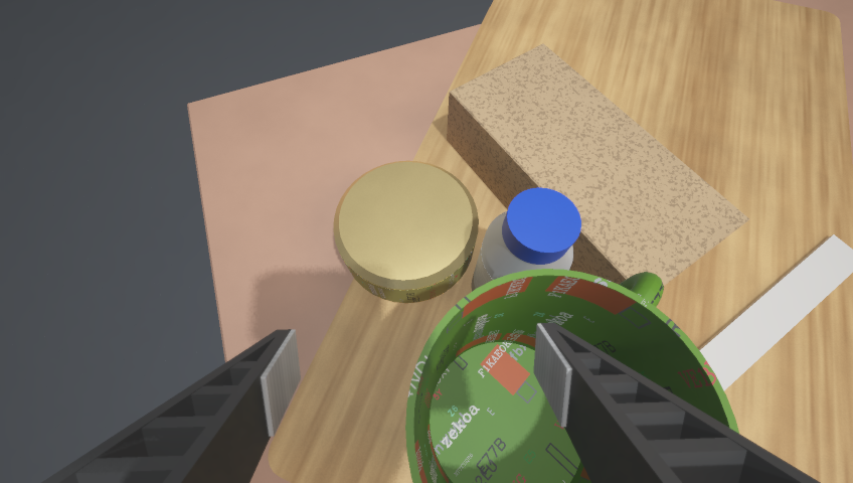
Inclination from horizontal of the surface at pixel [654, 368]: 88°
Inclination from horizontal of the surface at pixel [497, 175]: 90°
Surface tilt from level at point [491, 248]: 66°
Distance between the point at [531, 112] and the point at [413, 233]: 4.2 in
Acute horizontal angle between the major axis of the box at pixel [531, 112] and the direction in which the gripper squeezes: 58°
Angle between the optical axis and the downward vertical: 25°
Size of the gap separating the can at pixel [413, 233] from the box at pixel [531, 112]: 1.0 in
